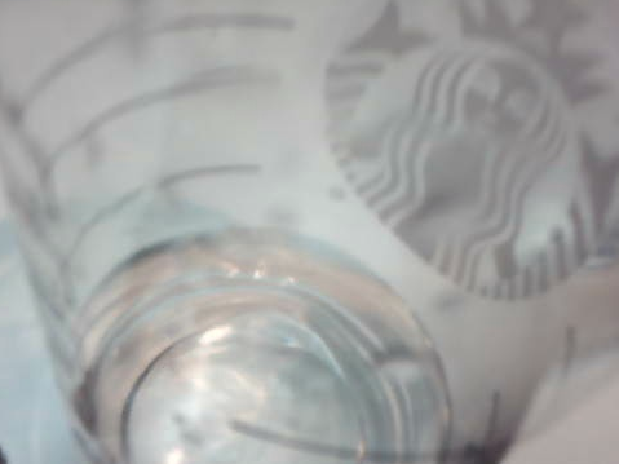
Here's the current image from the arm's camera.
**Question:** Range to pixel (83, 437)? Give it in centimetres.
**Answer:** 13.6 cm

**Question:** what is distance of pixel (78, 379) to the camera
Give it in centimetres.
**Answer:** 14.4 cm

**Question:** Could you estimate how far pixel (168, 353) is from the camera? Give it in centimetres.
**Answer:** 15.2 cm

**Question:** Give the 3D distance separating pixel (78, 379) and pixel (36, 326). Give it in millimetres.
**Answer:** 17 mm

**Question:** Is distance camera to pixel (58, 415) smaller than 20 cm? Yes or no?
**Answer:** Yes

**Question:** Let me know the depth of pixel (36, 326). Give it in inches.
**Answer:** 5.7 in

